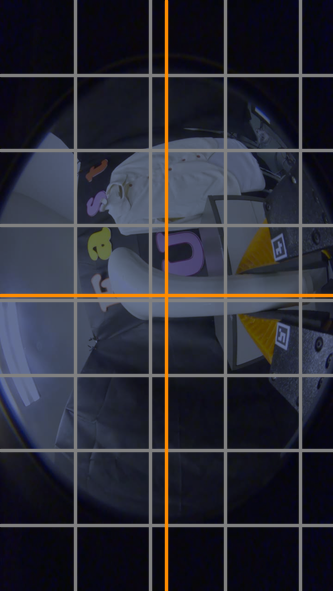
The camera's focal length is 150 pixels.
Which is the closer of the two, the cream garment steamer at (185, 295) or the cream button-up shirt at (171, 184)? cream garment steamer
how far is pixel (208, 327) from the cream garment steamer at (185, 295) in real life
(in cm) 68.6
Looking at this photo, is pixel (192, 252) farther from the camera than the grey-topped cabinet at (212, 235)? Yes
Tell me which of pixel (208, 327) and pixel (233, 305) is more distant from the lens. pixel (208, 327)
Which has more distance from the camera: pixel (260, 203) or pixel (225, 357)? pixel (225, 357)
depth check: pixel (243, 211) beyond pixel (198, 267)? No
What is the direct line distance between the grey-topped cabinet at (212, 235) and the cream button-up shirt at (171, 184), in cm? 30.0
